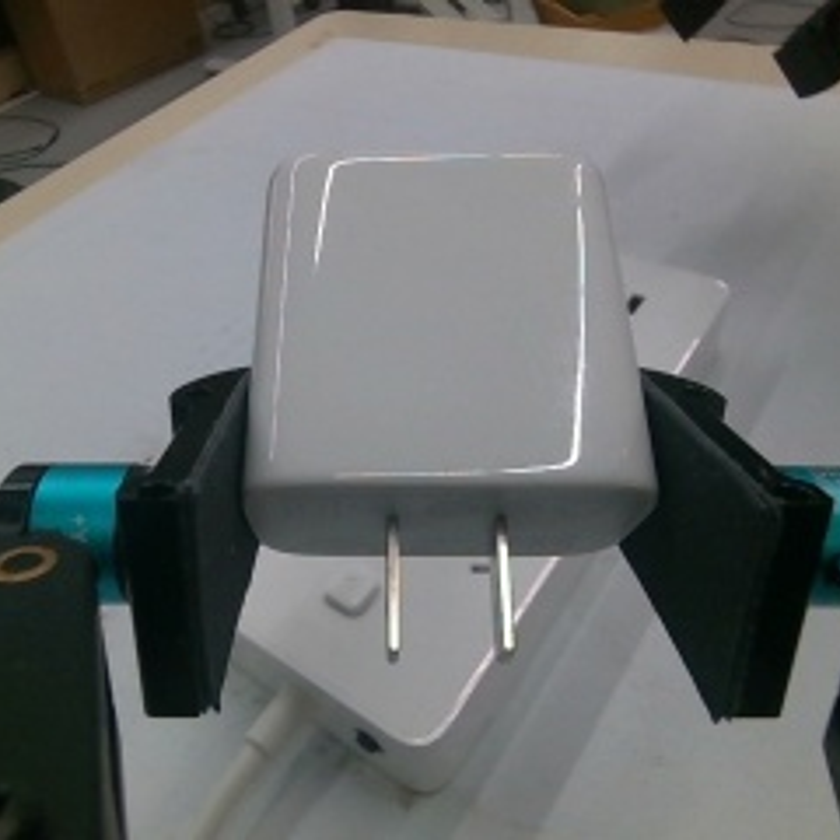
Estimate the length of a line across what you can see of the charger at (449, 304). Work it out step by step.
True span ≈ 5.6 cm
Endpoints: (449, 155), (449, 554)
Apparent span = 554 - 155 = 399 px
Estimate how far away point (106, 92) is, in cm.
249.8
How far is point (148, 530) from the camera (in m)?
0.075
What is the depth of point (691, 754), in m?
0.199
